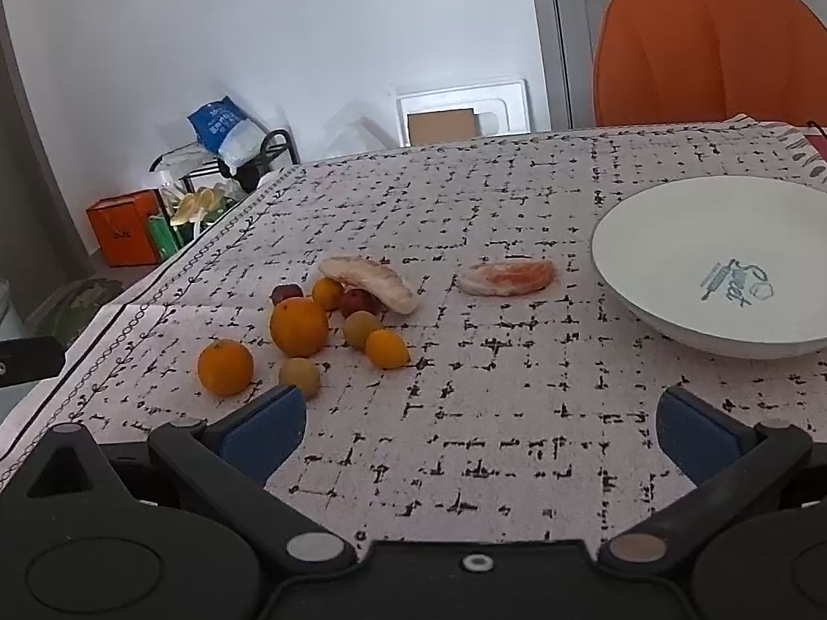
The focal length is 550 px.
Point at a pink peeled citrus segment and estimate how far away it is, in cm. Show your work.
Position in the image: (505, 277)
Opposite edges: (458, 278), (555, 278)
Span in pixels = 555 - 458 = 97 px
Real span: about 6.9 cm
Distance = focal length * real span / span in pixels = 550 * 6.9 / 97 = 39.1 cm
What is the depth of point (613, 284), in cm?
30.6
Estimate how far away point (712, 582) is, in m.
0.05
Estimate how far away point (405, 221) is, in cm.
49.9
